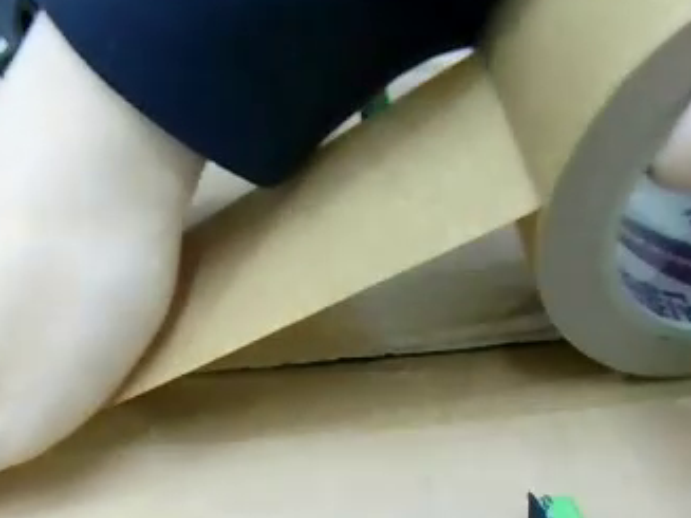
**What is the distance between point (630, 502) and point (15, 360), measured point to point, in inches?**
6.3 in

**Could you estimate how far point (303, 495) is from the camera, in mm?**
175 mm

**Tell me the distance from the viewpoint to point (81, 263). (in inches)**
7.6 in

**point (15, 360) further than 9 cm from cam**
yes

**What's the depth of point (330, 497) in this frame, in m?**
0.174 m

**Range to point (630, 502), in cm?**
16.0 cm

